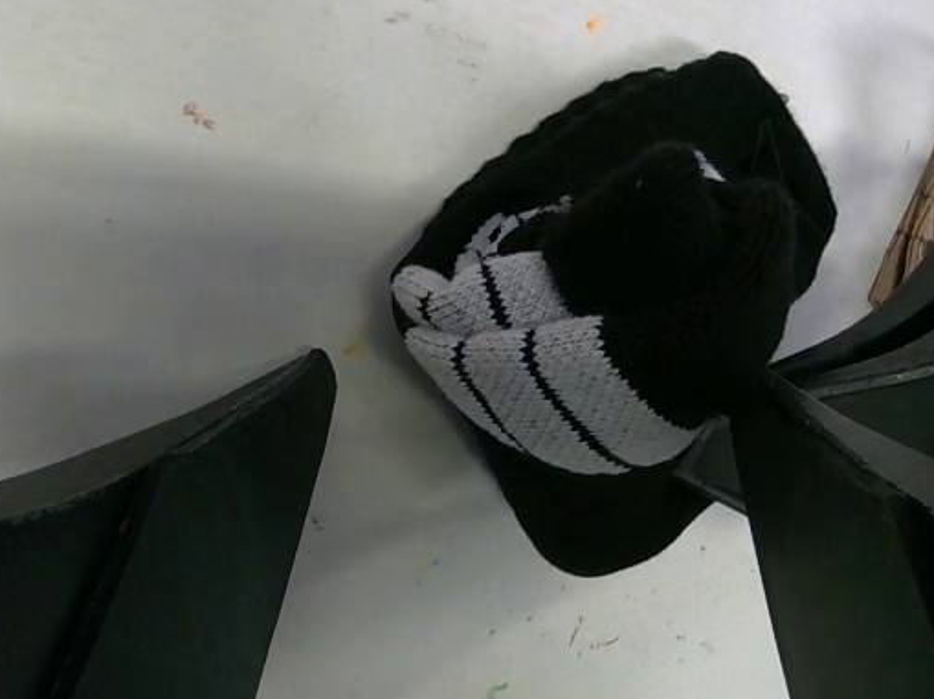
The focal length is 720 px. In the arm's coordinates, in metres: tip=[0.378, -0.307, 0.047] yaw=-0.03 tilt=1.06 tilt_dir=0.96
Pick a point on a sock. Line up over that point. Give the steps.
Sock: at (599, 290)
Going straight down, the gripper lands at: (528, 376)
Error right in the picture ~ -0.016 m, after correcting for the viewing angle (in raw pixels, the point is right of the landing spot)
Error up in the picture ~ 0.021 m
Picture right, in the arm's axes = (cos(yaw), sin(yaw)) = (cos(-0.03), sin(-0.03)) = (1.000, -0.030)
Picture up, in the arm's axes = (-sin(yaw), cos(yaw)) = (0.030, 1.000)
Move = error right * picture right + error up * picture up = -0.016 * (1.000, -0.030) + 0.021 * (0.030, 1.000) = (-0.015, 0.021) m
Target = tip + move = (0.378, -0.307) + (-0.015, 0.021) = (0.363, -0.286) m
Length of the move = sqrt((-0.015)**2 + 0.021**2) = 0.026 m
Lined up already (within 0.02 m)? 0.026 >= 0.02, so no
